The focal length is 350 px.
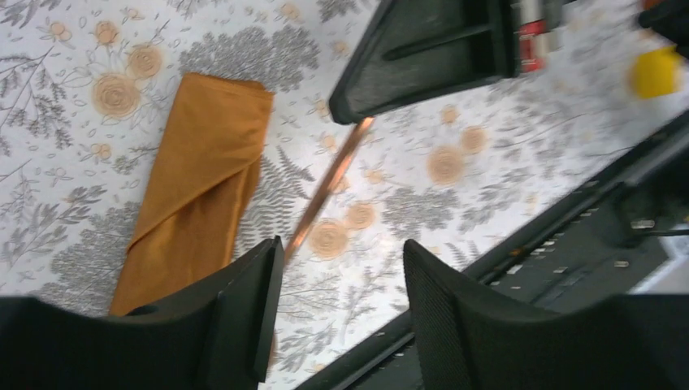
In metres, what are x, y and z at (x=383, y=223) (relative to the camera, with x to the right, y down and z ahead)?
(0.039, 0.025, 0.366)

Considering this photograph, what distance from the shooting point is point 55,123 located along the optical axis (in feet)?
1.012

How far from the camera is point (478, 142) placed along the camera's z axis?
377mm

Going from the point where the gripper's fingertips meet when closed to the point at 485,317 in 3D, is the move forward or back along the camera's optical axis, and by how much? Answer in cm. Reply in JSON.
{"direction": "back", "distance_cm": 8.6}

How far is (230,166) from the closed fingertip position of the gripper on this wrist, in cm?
19.8

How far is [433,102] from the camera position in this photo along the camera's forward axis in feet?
1.200

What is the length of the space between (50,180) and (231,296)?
331 mm

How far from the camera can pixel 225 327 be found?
7.9 cm

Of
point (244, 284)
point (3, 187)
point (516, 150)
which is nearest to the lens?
point (244, 284)

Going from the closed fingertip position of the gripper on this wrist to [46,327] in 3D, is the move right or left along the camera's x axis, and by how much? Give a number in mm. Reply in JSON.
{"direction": "left", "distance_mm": 30}

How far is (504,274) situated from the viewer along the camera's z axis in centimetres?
39.4

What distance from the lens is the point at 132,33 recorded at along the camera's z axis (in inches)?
12.33

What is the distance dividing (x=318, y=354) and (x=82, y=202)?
27.1 centimetres

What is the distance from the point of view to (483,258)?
1.281 feet

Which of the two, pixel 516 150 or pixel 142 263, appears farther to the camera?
pixel 516 150

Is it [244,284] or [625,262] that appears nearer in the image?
[244,284]

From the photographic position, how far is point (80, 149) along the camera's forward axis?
0.313 metres

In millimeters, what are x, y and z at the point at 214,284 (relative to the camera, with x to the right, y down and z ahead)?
(-35, 23, 92)

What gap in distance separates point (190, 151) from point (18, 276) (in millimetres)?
194

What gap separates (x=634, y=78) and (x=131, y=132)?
548mm

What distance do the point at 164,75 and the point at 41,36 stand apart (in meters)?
0.103

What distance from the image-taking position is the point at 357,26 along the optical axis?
1.136 feet

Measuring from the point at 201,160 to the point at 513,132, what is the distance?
324mm

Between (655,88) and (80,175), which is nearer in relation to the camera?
(80,175)

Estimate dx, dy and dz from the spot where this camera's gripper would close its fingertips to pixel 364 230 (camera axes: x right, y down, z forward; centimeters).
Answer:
(2.1, 1.4, 21.4)

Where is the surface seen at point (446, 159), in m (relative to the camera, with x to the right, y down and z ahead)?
(0.107, -0.042, 0.373)

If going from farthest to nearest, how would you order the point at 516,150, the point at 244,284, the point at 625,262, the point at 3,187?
1. the point at 625,262
2. the point at 516,150
3. the point at 3,187
4. the point at 244,284
